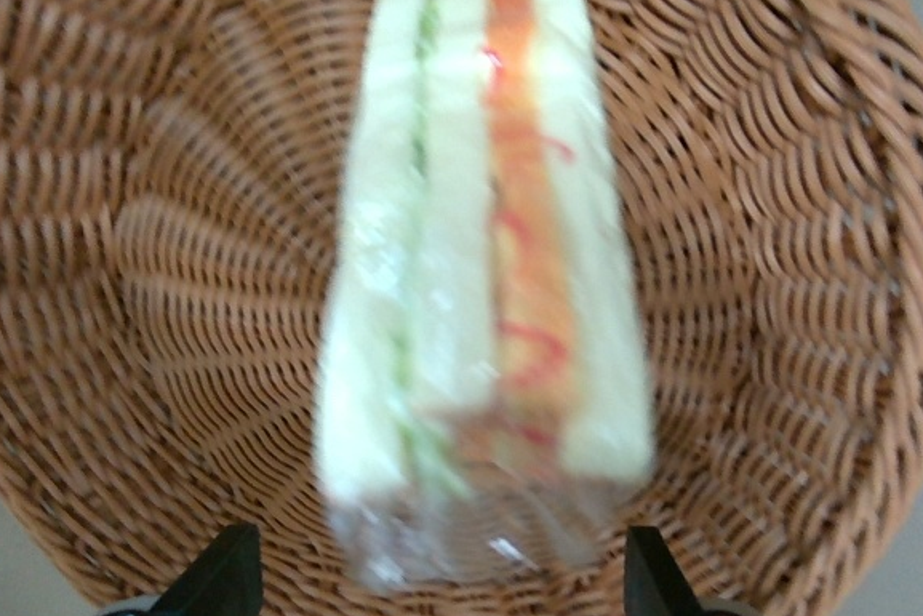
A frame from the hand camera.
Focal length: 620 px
Q1. How far should you strafe to line up with the wrapped sandwich in millimetres? Reply in plain English.
A1. The side-to-side move that centers the gripper on the wrapped sandwich is 10 mm right.

Q2. Work out whether, in its camera frame, the gripper shifts up or down to point straight at the wrapped sandwich. Reply in plain English.
A2. To point straight at the wrapped sandwich, the robot's hand shifts in its camera picture up.

Q3. What depth does the camera see the wrapped sandwich at in millimetres? Reply in plain English.
A3. From the viewpoint of this photo, the wrapped sandwich is 118 mm away.

